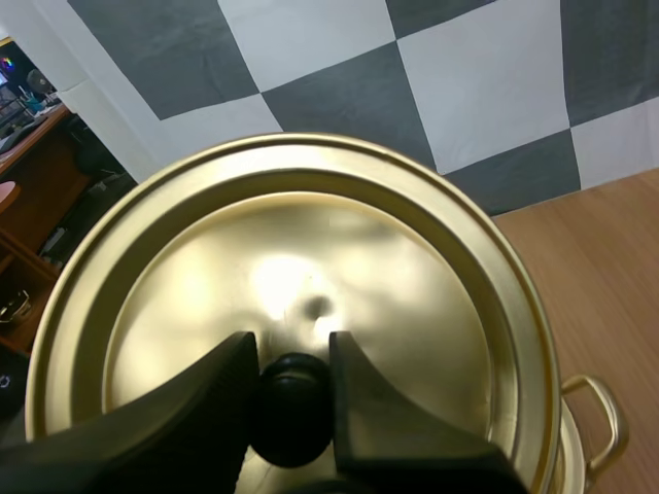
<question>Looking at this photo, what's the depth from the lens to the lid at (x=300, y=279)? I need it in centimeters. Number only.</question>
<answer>15.0</answer>
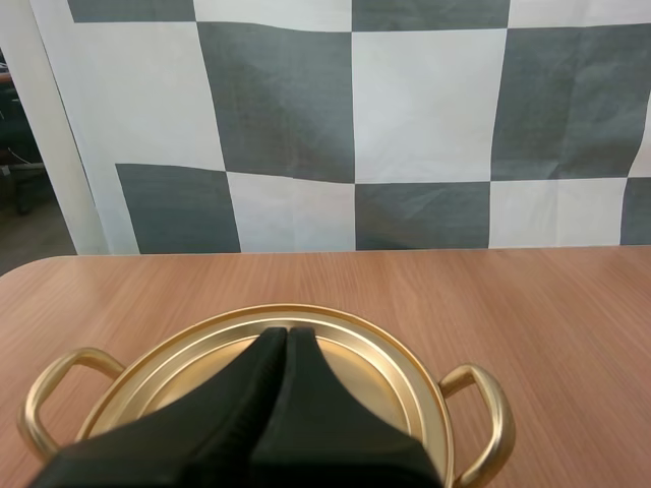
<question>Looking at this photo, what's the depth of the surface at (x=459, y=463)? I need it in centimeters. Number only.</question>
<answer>23.8</answer>
